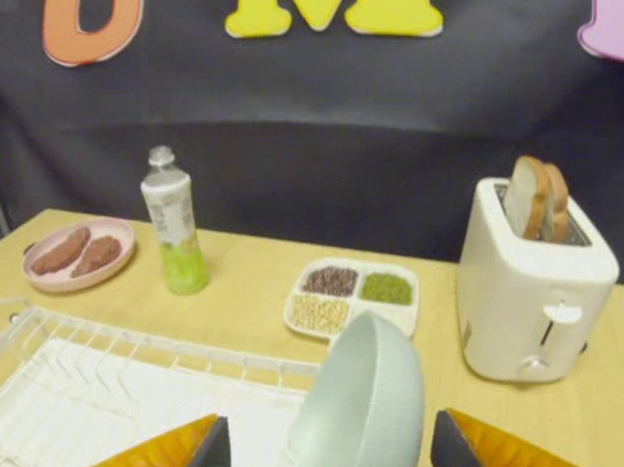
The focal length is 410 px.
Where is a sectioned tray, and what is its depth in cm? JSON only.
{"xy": [353, 296], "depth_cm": 54.7}
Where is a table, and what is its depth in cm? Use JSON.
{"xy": [606, 404], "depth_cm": 36.5}
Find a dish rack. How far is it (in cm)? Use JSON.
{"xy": [68, 397], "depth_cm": 36.5}
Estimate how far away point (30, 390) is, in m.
0.361
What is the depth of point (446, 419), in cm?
14.0
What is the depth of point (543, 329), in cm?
35.8
